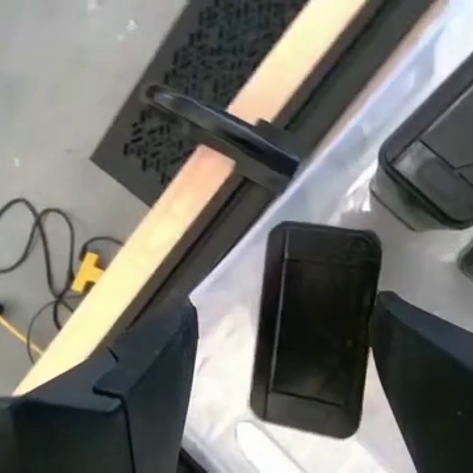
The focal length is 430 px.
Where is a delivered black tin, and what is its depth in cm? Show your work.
Pixel: (318, 355)
Endpoints: (301, 429), (327, 226)
Size in the image = √((327 - 301)² + (429 - 226)²) = 205 px
True size ≈ 5.6 cm
Depth = focal length × true size / size in the image = 430 × 5.6 / 205 = 11.7 cm
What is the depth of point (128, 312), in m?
0.212
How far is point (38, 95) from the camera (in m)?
1.269
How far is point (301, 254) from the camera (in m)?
0.113
